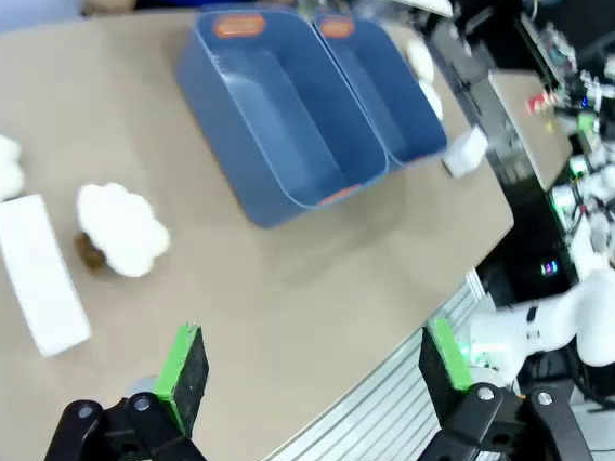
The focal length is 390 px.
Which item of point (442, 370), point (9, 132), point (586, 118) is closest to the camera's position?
point (442, 370)

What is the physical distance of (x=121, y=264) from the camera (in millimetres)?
347

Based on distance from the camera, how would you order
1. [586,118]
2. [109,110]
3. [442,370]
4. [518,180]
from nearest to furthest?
[442,370] < [109,110] < [586,118] < [518,180]

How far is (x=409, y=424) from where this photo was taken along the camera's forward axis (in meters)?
0.734

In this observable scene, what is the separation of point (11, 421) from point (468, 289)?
100.9 cm

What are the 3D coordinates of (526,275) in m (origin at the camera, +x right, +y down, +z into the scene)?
(1.513, 0.313, 2.413)

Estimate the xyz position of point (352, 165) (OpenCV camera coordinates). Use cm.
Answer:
(6.7, -9.7, 57.5)

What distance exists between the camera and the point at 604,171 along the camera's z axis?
1.519 meters

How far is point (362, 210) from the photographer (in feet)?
1.999

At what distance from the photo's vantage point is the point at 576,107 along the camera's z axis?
607 mm

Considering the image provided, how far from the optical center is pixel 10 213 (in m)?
0.261

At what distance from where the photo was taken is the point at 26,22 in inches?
43.20

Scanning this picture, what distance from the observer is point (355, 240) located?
581mm

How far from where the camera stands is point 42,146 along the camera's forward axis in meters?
0.352

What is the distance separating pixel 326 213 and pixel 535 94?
227.4cm

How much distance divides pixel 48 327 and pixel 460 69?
3972 mm

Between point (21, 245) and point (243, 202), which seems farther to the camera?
point (243, 202)

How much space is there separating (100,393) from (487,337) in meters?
0.845

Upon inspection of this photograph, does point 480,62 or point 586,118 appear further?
point 480,62

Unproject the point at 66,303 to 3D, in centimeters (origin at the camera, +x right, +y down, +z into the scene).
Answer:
(-19.5, 5.9, 27.3)

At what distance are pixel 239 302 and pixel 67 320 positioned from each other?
0.686 ft

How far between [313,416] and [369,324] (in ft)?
0.523

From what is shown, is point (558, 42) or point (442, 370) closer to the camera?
point (442, 370)
